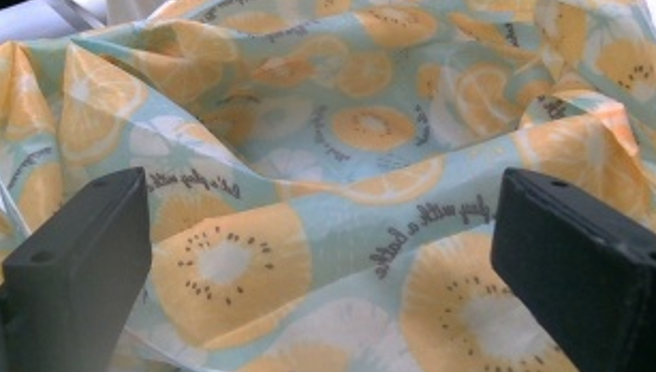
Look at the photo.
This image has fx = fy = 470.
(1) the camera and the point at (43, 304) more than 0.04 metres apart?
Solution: yep
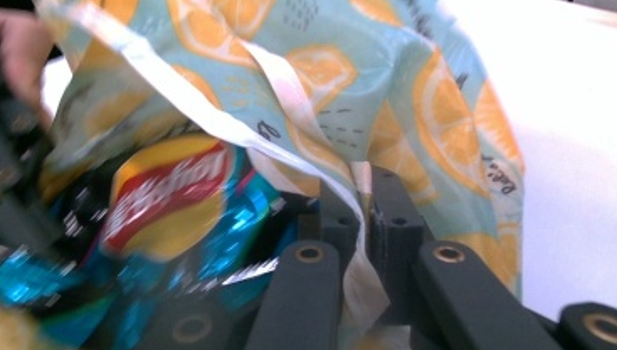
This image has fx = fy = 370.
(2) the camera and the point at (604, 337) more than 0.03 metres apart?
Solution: yep
